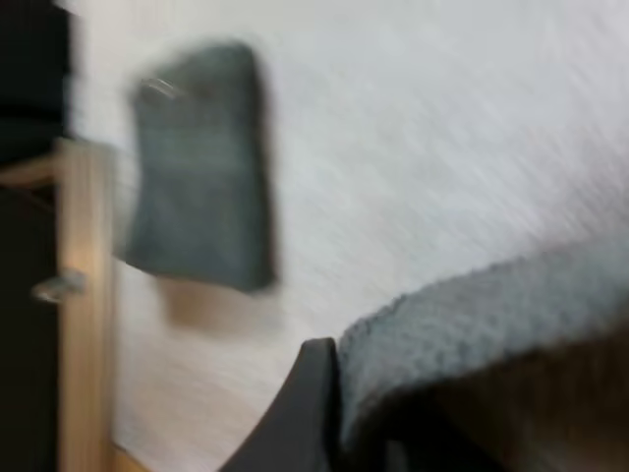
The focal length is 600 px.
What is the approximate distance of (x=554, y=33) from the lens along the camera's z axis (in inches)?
9.42

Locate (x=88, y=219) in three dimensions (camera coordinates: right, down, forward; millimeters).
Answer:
(-201, -22, 520)

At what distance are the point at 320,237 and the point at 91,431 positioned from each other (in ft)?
1.090

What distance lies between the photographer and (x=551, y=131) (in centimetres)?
24.5

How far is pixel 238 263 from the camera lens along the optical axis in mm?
362

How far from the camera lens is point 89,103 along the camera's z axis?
0.513 metres

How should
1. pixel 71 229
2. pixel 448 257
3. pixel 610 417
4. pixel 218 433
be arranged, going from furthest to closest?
pixel 71 229, pixel 218 433, pixel 448 257, pixel 610 417

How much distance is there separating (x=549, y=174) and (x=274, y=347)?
0.658 feet

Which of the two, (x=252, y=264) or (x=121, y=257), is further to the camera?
(x=121, y=257)

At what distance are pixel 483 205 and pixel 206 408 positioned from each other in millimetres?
262

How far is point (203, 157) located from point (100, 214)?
7.36 inches

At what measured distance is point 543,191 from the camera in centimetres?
25.0

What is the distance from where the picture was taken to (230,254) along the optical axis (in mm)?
364

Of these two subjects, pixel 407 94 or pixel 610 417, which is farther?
pixel 407 94

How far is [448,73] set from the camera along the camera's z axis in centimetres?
27.3

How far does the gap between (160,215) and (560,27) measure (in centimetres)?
27.9

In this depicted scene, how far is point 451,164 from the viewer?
0.278 meters

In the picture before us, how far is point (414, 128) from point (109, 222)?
31.8 centimetres

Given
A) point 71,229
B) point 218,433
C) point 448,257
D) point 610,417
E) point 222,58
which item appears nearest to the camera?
point 610,417

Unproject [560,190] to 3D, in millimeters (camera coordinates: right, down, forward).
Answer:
(97, -22, 245)

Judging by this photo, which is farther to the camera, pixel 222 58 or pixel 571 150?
pixel 222 58

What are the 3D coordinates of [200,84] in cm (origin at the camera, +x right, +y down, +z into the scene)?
(-7.1, -9.5, 35.2)

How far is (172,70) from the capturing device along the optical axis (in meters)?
0.387
